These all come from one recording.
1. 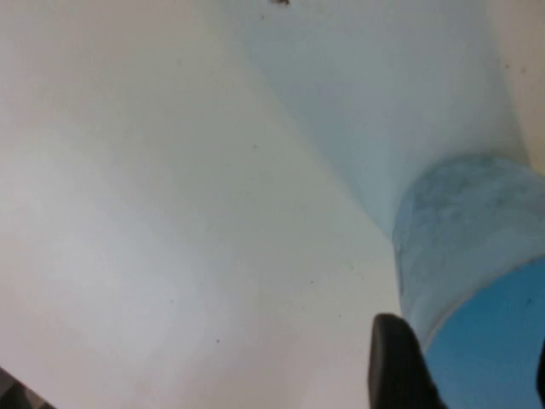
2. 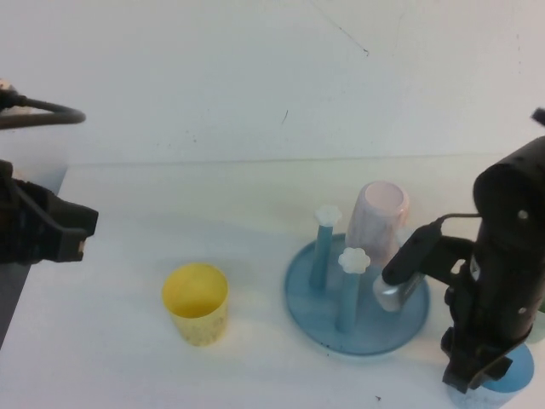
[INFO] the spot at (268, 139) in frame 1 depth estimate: 0.198 m
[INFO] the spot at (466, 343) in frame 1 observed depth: 0.125 m
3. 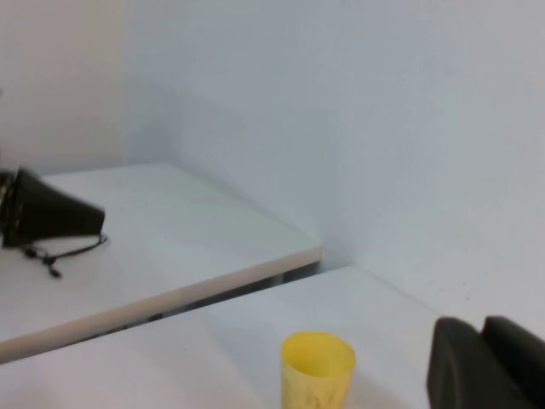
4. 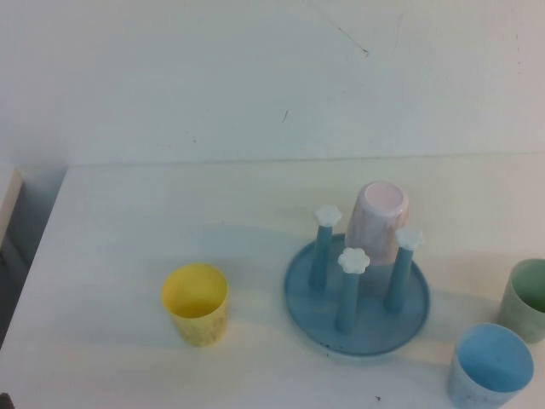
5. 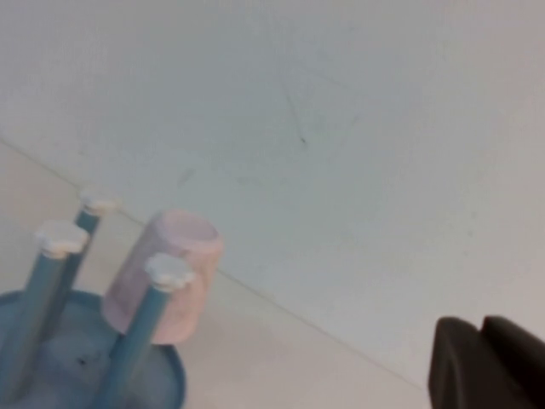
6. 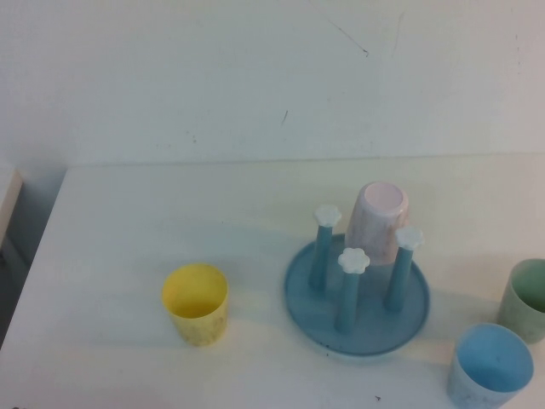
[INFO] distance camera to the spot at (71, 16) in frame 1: 0.180 m
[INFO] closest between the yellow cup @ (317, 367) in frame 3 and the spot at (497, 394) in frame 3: The spot at (497, 394) in frame 3
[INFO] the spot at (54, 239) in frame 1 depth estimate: 0.221 m
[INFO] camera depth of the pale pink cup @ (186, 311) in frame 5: 0.392 m
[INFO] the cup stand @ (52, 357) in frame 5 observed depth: 0.416 m
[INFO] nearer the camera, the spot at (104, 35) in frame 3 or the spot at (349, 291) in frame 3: The spot at (349, 291) in frame 3
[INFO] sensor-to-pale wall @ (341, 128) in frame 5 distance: 0.564 m
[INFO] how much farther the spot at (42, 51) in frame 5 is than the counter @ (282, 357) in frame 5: 0.129 m
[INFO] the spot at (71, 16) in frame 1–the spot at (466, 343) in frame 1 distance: 0.163 m
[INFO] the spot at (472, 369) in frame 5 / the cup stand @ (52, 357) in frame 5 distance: 0.396 m
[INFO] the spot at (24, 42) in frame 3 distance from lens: 1.210 m
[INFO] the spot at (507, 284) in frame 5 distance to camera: 0.546 m
